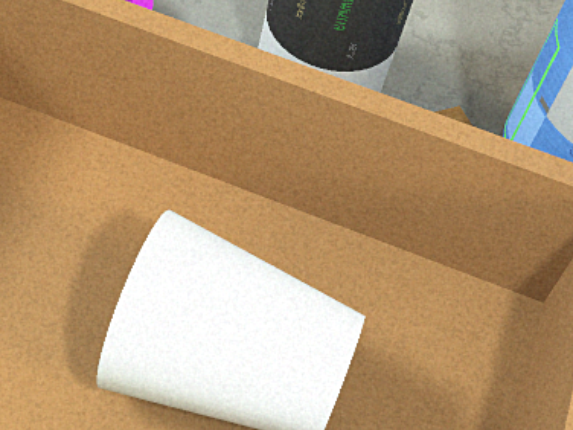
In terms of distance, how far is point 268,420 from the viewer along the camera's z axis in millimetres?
405

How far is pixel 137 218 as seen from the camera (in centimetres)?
48.8

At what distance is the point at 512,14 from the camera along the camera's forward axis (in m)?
0.61

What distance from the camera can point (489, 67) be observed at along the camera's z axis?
1.906ft

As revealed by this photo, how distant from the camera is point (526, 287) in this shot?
496 mm

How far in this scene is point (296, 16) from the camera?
0.49 metres
